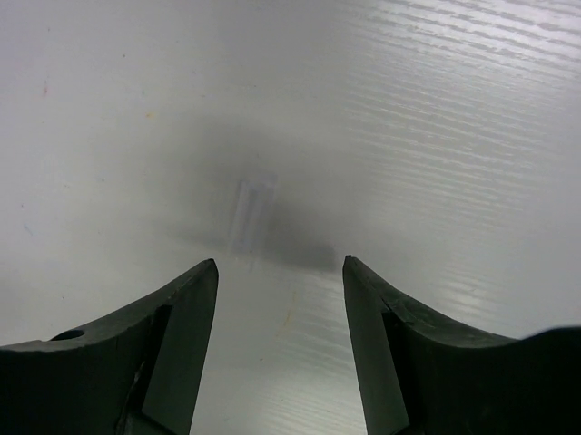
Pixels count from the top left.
Does the spot at <516, 161> lie farther from the camera than the spot at <278, 342>?
no

The spot at <516, 161> to the spot at <111, 178>, how far?
Somewhere around 183 millimeters.

which is deeper the spot at <331, 413> or the spot at <149, 126>
The spot at <331, 413> is further away.

